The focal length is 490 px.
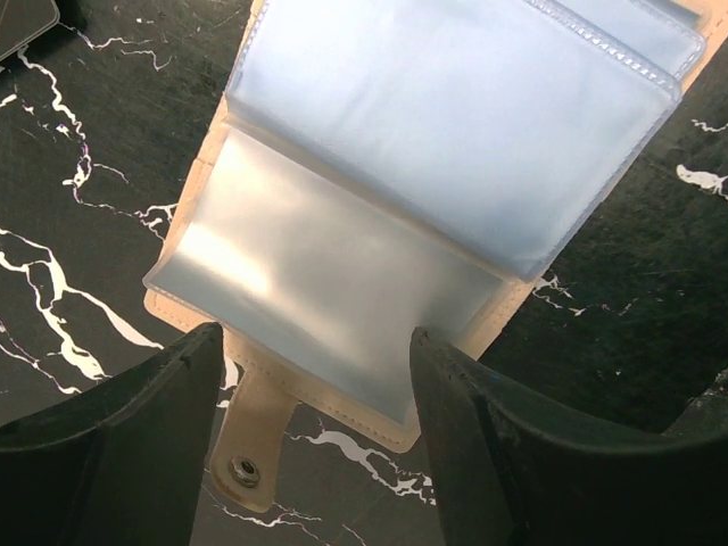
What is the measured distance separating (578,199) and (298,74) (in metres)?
0.076

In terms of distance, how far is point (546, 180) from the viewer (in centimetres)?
12.6

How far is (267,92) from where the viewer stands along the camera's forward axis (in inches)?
4.99

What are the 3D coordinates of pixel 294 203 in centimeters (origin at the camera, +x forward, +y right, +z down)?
(14.3, -2.1, -2.0)

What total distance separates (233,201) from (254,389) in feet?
0.211

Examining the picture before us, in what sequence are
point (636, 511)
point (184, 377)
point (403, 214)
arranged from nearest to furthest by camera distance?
point (636, 511) → point (184, 377) → point (403, 214)

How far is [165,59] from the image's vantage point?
0.467 ft

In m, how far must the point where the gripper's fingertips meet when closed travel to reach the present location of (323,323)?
0.009

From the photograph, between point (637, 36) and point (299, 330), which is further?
point (299, 330)

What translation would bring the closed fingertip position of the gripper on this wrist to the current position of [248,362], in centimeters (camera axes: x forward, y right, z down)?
(1.7, -2.4, 1.1)

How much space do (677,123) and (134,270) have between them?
16.7 centimetres

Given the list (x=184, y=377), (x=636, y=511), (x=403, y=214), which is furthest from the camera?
(x=403, y=214)

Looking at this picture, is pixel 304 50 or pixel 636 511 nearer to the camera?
pixel 636 511

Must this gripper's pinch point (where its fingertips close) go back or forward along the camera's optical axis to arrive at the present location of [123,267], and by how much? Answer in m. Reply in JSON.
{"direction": "forward", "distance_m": 0.020}

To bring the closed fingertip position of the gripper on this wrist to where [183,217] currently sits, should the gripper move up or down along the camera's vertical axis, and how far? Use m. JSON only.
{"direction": "up", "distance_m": 0.037}

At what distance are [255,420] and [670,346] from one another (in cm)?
12.7

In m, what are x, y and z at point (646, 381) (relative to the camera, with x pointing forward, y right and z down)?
(0.151, 0.083, 0.032)

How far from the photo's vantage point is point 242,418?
15.8cm

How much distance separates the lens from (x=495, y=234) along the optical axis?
13.2 cm

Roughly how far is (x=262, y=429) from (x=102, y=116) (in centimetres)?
11.4

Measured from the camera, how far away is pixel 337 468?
0.181 m

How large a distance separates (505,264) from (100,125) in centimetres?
13.2

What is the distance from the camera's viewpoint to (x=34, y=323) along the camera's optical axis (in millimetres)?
184

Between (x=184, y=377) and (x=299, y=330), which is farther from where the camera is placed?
(x=299, y=330)

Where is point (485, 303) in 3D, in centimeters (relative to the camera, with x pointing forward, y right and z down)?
(14.6, 3.5, 0.9)

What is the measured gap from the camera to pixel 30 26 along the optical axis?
13.8 centimetres

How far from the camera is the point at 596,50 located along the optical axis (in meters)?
0.116
